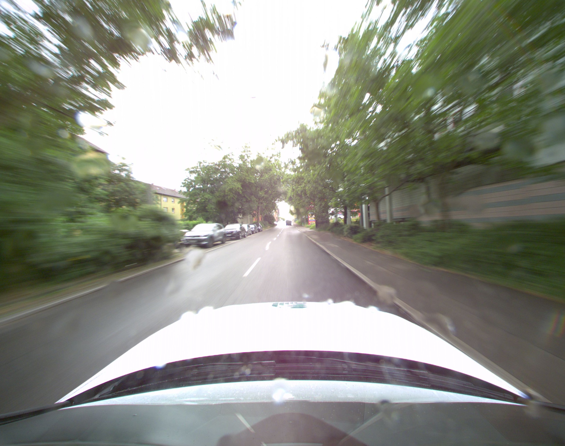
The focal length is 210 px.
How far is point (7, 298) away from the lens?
156 inches

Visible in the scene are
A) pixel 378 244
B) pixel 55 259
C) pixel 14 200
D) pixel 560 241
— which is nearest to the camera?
pixel 14 200

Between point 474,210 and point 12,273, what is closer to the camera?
point 12,273

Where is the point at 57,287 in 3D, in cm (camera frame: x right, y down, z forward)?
(-510, 145, 470)

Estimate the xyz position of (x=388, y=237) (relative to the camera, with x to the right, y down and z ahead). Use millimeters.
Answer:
(4706, 705, 9755)

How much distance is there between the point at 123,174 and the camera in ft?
88.3

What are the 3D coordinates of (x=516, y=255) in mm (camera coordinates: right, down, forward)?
(4645, 675, 4265)

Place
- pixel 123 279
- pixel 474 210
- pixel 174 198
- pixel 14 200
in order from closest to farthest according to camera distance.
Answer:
pixel 14 200 → pixel 123 279 → pixel 474 210 → pixel 174 198

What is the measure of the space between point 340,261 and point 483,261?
160 inches

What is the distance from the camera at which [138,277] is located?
20.3ft

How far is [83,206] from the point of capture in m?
5.34

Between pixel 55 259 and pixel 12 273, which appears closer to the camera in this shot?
pixel 12 273

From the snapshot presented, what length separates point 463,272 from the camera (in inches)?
201

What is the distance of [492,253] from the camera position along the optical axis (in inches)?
185

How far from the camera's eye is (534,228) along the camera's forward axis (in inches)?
175

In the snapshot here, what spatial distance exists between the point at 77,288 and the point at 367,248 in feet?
34.6

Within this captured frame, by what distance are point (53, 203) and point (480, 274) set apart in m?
8.95

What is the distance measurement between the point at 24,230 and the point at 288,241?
14.0 m

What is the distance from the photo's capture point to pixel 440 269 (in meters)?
5.66

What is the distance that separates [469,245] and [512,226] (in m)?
0.89

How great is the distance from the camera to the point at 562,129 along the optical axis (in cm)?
279

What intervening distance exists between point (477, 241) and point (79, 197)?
995 centimetres

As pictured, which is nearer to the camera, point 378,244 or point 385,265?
point 385,265
